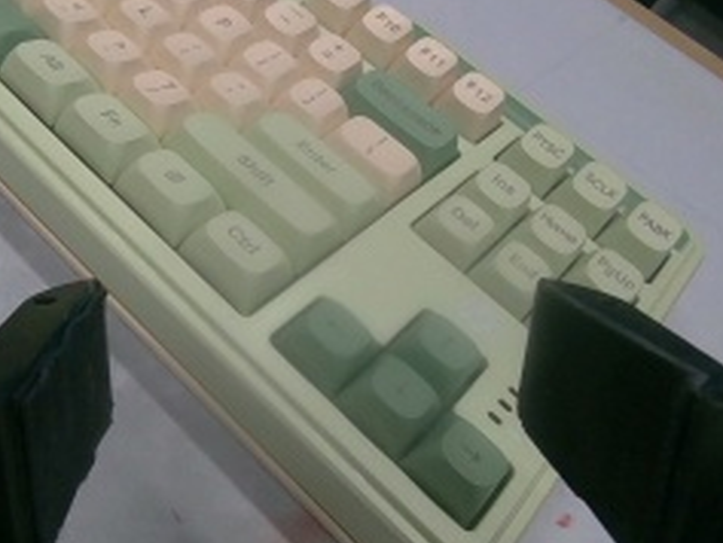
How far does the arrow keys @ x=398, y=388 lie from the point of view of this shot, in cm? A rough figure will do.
14 cm
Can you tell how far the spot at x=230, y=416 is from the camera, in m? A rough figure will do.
0.15 m
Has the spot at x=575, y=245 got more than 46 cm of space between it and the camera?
No
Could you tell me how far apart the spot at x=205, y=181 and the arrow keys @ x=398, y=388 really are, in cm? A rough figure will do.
7 cm
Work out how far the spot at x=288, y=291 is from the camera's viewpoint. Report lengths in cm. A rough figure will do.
15 cm
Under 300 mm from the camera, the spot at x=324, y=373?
Yes
